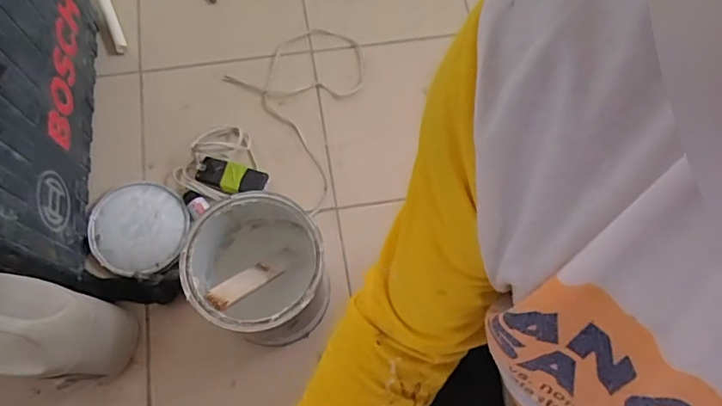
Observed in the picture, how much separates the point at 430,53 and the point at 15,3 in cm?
65.0

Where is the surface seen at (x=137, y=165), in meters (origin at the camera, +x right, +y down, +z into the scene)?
(-0.375, -0.063, 0.862)

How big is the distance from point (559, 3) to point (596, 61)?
0.025m

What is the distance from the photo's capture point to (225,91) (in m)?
0.913

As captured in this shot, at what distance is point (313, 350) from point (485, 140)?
2.087ft

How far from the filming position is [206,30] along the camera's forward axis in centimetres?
94.6

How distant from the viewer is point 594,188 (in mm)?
191

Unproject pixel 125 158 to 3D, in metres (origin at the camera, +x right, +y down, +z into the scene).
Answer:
(-0.394, -0.074, 0.862)

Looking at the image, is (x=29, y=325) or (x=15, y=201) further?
(x=15, y=201)

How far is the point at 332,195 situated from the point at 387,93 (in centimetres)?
22.4

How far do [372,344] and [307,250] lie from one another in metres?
0.421

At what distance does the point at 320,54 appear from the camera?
95.5 centimetres

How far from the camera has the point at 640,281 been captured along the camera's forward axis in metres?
0.189

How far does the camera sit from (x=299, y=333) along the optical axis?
779mm

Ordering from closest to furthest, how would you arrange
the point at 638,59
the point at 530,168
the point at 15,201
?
the point at 638,59 < the point at 530,168 < the point at 15,201

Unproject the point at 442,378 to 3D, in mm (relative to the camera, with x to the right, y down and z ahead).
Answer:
(63, 136, 400)

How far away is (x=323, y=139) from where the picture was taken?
89.4 centimetres

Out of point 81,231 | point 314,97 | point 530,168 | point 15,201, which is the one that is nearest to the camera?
point 530,168

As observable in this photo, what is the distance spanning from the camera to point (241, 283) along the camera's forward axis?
0.639 meters

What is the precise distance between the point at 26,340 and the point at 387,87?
0.667m

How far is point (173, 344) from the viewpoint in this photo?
75.7 cm

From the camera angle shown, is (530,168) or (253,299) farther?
(253,299)
